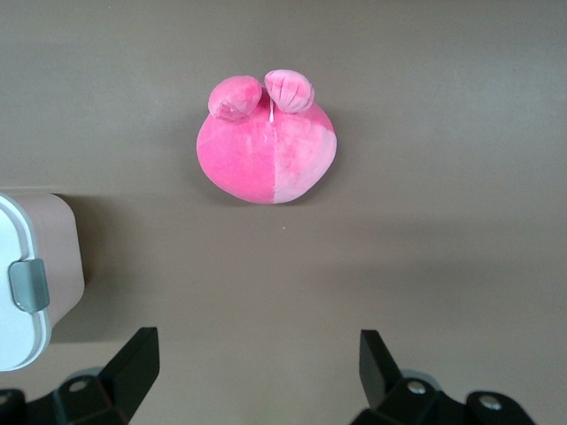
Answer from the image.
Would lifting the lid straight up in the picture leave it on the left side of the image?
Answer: Yes.
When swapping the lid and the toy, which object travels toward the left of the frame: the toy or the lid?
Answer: The toy.
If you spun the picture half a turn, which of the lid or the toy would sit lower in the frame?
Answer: The toy.
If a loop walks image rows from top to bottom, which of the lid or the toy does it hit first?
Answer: The toy.
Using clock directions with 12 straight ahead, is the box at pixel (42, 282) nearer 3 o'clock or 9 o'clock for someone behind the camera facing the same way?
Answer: 9 o'clock.
